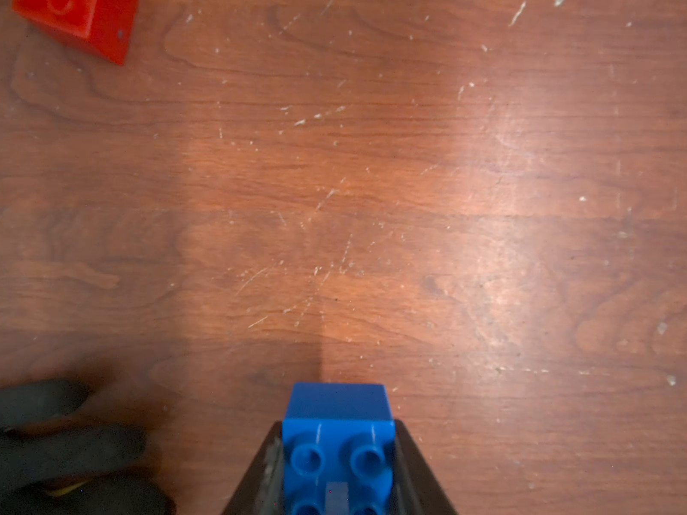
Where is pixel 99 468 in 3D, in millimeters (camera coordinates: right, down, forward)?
(-114, 92, 131)

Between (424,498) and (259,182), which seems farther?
(259,182)

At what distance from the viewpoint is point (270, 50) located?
13.4cm

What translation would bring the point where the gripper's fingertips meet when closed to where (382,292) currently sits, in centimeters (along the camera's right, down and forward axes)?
(2.0, -3.6, 4.8)

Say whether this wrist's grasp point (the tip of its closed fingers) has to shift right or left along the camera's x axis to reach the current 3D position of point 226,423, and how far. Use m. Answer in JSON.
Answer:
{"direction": "left", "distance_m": 0.061}

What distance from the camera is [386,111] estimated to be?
135 millimetres

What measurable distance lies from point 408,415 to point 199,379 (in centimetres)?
10.9

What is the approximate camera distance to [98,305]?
0.146 metres

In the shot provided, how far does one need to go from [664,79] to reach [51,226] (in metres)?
0.296

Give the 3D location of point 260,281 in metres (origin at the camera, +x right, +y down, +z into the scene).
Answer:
(-0.041, 0.011, 0.143)

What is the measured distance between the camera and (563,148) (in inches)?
5.29

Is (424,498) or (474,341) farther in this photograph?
(474,341)

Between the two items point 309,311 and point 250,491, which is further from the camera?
point 309,311

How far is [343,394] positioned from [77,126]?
6.69 inches

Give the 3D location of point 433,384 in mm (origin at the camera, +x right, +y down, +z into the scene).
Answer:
(45, 60, 145)

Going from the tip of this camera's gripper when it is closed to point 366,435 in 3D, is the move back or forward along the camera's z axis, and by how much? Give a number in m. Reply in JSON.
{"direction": "back", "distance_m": 0.018}

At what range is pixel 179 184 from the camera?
14.0 centimetres

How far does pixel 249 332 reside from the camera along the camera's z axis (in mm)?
145

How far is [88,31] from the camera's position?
11.5cm

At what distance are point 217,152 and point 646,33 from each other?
0.199m

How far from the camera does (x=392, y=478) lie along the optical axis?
0.081 metres

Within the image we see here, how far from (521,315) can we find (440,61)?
11.8cm

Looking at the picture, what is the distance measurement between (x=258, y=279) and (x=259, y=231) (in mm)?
22

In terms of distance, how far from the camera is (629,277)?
0.455 ft

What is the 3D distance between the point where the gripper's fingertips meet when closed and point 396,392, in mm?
60
